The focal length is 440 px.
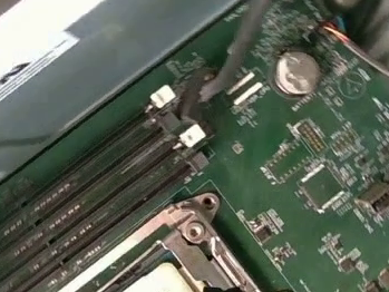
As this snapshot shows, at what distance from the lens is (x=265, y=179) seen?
0.203 metres

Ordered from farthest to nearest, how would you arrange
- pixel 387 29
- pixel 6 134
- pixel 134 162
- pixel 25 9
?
pixel 387 29
pixel 134 162
pixel 6 134
pixel 25 9

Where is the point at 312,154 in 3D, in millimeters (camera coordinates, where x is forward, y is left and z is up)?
(204, -54, -3)

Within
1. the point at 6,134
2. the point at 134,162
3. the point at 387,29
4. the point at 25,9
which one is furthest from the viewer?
the point at 387,29

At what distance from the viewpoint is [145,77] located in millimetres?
198

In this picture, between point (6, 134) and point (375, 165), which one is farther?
point (375, 165)

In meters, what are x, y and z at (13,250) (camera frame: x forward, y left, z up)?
(0.195, 0.080, -0.046)

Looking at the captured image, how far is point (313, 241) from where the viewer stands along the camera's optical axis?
8.09 inches

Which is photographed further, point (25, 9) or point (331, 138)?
point (331, 138)

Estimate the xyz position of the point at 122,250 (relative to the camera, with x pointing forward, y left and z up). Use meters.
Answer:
(0.199, 0.032, -0.046)

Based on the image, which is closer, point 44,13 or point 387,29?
point 44,13

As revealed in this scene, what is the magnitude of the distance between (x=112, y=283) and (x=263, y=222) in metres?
0.072

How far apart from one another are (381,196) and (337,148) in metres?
0.027

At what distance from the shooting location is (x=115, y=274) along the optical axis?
198 millimetres

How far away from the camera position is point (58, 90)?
5.06 inches

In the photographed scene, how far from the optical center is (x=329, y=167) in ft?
0.672

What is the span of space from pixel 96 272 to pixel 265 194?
83 mm

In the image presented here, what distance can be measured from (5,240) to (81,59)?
0.384 feet

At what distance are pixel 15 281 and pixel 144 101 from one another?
99 millimetres

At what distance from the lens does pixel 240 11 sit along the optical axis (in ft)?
0.657

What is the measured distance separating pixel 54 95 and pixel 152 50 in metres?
0.054

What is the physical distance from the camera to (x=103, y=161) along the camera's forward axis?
0.196 meters

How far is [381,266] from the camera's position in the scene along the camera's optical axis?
20.8 cm
